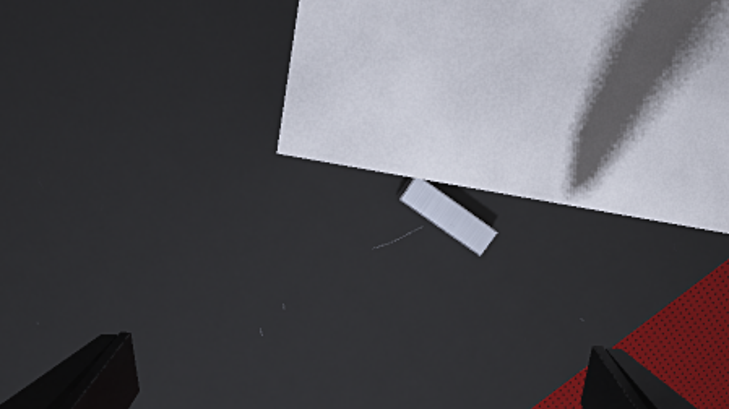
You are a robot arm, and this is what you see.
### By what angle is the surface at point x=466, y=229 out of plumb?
90°

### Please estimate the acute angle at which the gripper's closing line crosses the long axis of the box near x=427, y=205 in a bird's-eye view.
33°

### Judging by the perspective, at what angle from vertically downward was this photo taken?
10°

